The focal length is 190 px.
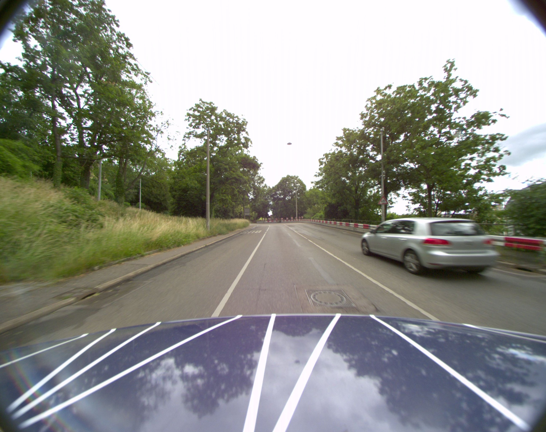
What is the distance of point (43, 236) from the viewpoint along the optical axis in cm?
623

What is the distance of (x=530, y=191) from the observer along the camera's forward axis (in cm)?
664

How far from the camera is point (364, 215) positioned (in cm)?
3230

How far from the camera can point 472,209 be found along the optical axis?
1814 centimetres

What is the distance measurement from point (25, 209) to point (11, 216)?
791mm

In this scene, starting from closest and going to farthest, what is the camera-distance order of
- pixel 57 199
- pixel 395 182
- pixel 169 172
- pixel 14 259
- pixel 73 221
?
pixel 14 259, pixel 73 221, pixel 57 199, pixel 395 182, pixel 169 172

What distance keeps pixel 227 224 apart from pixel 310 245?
14320 millimetres

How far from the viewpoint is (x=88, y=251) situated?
6139 mm

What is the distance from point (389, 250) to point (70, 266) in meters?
9.57

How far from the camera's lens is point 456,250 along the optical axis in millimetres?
3772

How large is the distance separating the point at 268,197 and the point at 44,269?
68.7 metres

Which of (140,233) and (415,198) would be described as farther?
(415,198)

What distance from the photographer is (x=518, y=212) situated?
6762 millimetres

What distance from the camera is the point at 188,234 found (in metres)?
12.6

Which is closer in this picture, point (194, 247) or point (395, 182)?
point (194, 247)

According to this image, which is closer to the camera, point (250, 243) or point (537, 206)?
point (537, 206)

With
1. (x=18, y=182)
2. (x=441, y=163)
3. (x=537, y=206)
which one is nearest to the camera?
(x=537, y=206)

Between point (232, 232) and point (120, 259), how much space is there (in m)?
16.4

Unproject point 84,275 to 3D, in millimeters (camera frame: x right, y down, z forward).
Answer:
(-5610, 1692, 5680)

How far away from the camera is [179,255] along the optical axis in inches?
356

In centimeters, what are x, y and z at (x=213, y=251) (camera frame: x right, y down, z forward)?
(-330, 183, 1044)

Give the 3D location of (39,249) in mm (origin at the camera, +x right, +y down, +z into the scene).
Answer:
(-7189, 956, 5871)

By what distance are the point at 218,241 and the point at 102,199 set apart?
17.8 metres
